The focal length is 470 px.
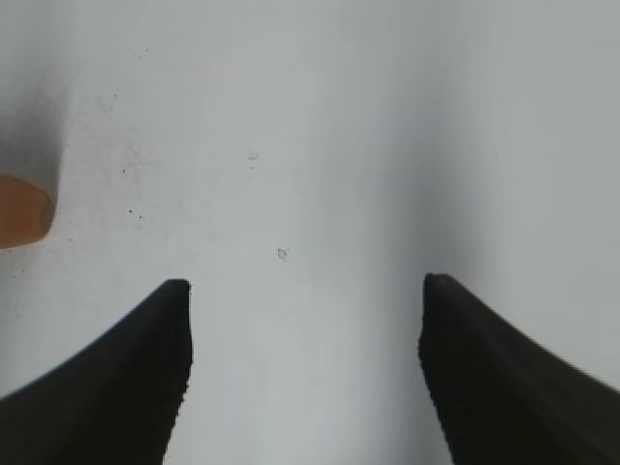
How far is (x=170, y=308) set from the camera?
103 millimetres

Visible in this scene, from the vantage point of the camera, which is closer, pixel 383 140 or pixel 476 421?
pixel 476 421

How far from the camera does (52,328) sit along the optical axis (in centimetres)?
38.9

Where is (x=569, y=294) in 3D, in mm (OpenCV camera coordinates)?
(193, 60, 361)

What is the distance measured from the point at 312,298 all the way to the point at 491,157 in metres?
0.181

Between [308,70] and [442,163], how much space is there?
0.135m

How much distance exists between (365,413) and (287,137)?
0.226 m

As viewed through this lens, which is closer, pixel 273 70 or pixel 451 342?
pixel 451 342

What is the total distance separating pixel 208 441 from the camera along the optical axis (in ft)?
1.212

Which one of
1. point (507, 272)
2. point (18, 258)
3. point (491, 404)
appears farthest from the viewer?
point (18, 258)

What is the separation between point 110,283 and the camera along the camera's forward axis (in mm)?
390

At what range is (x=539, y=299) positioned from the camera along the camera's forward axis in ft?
1.188

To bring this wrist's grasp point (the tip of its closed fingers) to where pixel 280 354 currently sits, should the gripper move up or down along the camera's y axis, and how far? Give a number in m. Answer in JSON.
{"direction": "down", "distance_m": 0.084}

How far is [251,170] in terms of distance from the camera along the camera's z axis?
392mm

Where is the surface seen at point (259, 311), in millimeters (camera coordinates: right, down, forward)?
(-42, 77, 378)

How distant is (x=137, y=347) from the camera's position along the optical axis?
8.7 cm

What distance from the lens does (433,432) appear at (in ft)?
1.174

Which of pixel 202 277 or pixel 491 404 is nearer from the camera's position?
pixel 491 404

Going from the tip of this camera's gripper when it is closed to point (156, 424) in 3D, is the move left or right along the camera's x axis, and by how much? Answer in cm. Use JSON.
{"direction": "left", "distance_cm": 3.0}

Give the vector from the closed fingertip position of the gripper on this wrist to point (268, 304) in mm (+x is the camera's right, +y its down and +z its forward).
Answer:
(-33, 46, 257)

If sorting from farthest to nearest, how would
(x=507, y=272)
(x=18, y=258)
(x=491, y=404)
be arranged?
1. (x=18, y=258)
2. (x=507, y=272)
3. (x=491, y=404)

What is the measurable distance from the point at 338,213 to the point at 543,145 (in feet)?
0.555

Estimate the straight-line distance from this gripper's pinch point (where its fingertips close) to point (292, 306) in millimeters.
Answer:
260

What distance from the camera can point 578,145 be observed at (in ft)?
1.224

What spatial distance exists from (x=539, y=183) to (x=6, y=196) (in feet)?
1.313

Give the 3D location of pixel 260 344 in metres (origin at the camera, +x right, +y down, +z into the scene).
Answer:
(-0.041, 0.102, 0.375)

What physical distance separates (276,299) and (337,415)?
3.88 inches
